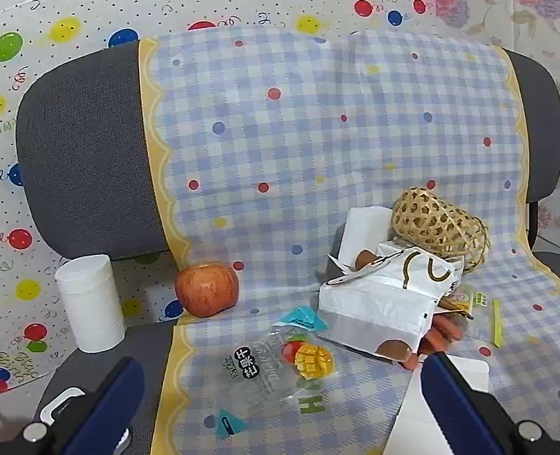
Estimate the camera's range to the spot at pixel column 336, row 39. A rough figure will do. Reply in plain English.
Seen from the camera, the spot at pixel column 336, row 39 lies at a depth of 39 centimetres.
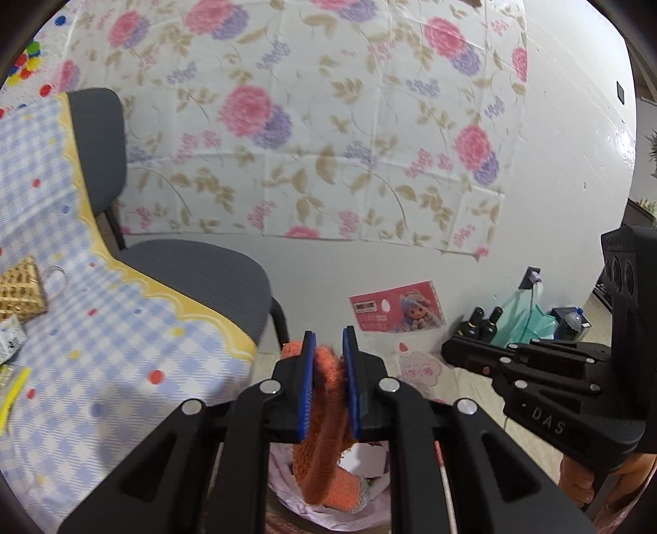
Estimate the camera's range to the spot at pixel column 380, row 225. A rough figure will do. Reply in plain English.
Seen from the camera, the spot at pixel column 380, row 225 lies at a depth of 56 centimetres.
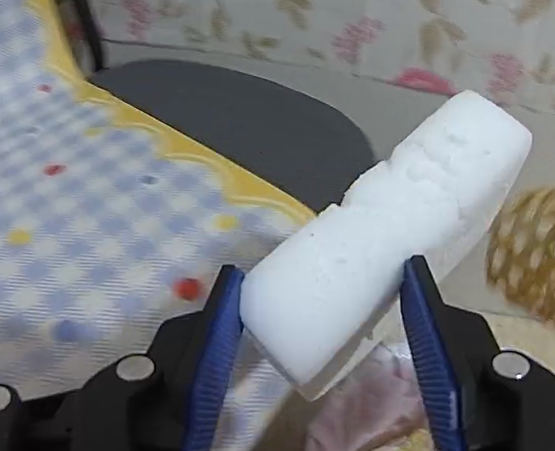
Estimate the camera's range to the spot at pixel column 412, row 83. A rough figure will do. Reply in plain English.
Seen from the camera, the spot at pixel column 412, row 83 lies at a depth of 57 centimetres.
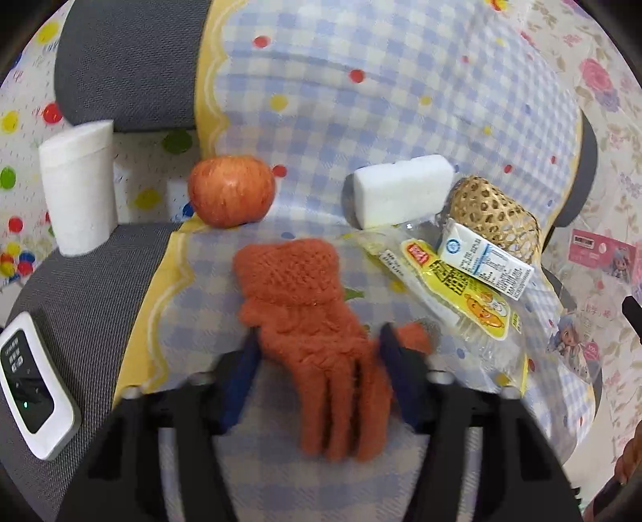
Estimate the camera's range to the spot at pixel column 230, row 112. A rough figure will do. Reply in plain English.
Seen from the camera, the spot at pixel column 230, row 112 lies at a depth of 17 centimetres.
